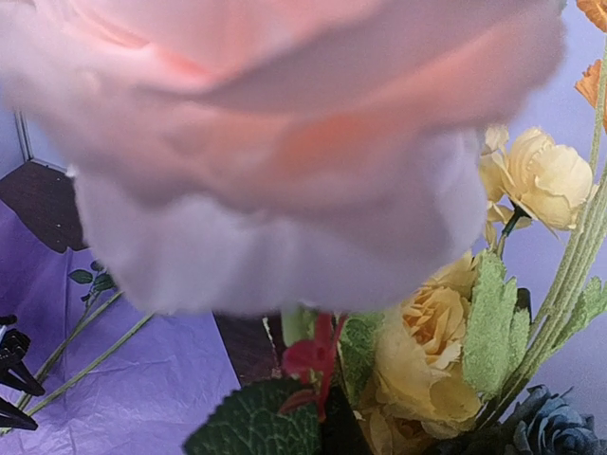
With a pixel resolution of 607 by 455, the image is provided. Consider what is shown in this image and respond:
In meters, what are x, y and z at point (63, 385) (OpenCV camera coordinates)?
(-0.363, 0.236, 0.338)

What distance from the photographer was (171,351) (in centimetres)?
44.4

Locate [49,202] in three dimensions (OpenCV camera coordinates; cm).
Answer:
(-64.4, -5.8, 62.1)

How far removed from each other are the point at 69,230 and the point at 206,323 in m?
0.394

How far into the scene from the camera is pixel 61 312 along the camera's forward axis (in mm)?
426

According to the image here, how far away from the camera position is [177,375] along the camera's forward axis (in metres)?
0.414

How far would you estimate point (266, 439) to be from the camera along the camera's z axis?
2.17 inches

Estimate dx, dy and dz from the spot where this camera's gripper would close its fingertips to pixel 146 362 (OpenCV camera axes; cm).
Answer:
(-24.7, 15.3, 32.4)

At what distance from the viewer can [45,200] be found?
0.623m

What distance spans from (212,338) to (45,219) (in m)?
0.506

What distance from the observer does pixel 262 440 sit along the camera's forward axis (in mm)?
55

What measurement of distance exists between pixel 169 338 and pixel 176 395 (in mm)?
99

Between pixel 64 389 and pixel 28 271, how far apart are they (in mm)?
236

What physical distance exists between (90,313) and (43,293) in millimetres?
115

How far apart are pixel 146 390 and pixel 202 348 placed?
4.50 inches

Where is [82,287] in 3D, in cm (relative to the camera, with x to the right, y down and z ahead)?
(-40.9, 11.3, 47.9)

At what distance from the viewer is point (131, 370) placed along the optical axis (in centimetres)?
39.8

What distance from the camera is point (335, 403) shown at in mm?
75

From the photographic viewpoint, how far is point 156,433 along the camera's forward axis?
1.100ft
